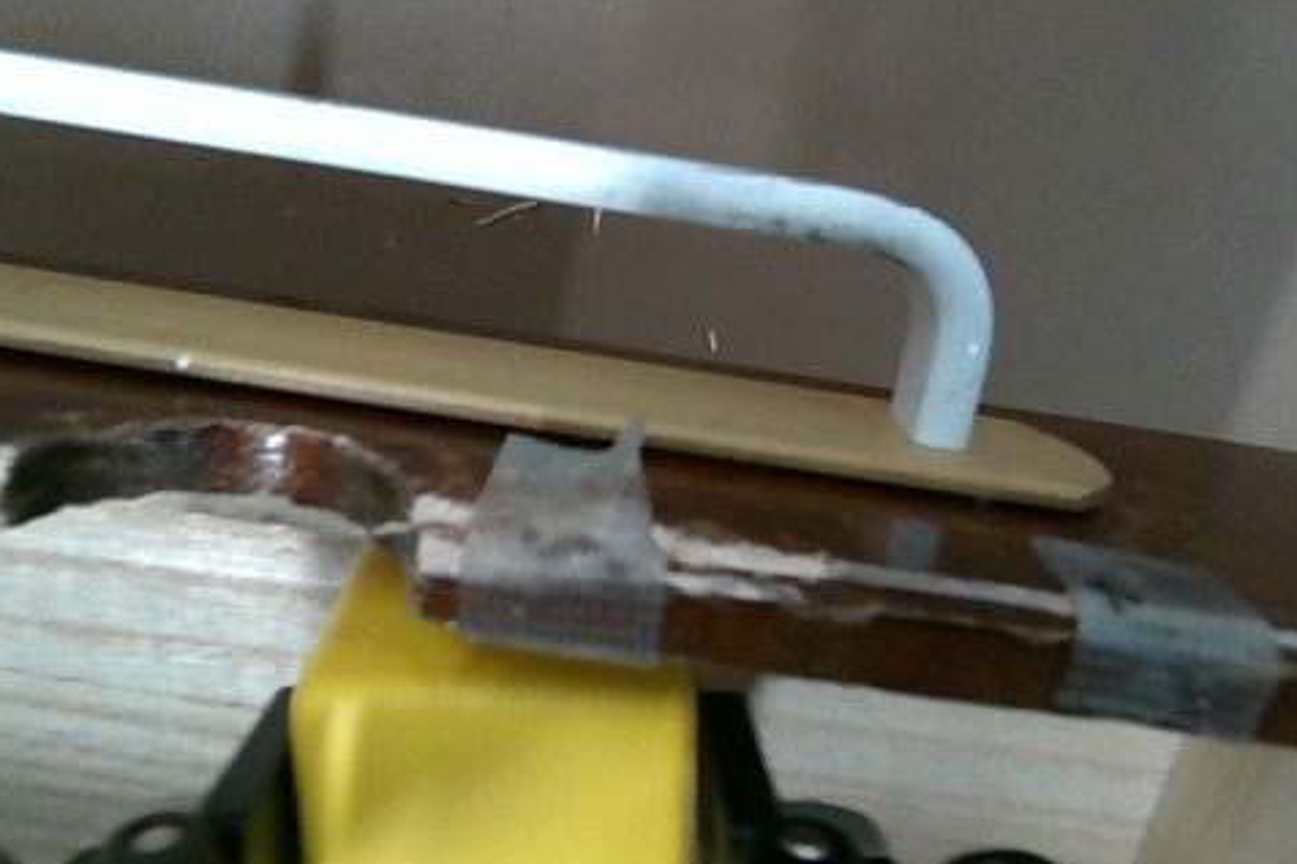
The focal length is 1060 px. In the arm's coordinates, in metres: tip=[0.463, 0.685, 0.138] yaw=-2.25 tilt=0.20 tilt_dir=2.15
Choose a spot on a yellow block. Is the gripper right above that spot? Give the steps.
Yellow block: pixel (499, 797)
Going straight down, the gripper lands at: (517, 747)
Error right in the picture ≈ 0.003 m
Error up in the picture ≈ 0.019 m, after correcting for the viewing angle (in raw pixels, the point is below the landing spot)
Picture right, in the arm's axes = (cos(yaw), sin(yaw)) = (cos(-2.25), sin(-2.25)) = (-0.628, -0.778)
Picture up, in the arm's axes = (-sin(yaw), cos(yaw)) = (0.778, -0.628)
Move = error right * picture right + error up * picture up = 0.003 * (-0.628, -0.778) + 0.019 * (0.778, -0.628) = (0.013, -0.014) m
New position = tip + move = (0.463, 0.685) + (0.013, -0.014) = (0.476, 0.671) m
Length of the move = sqrt(0.013^2 + (-0.014)^2) = 0.019 m
Lined up (within 0.02 m)? 0.019 < 0.02, so yes
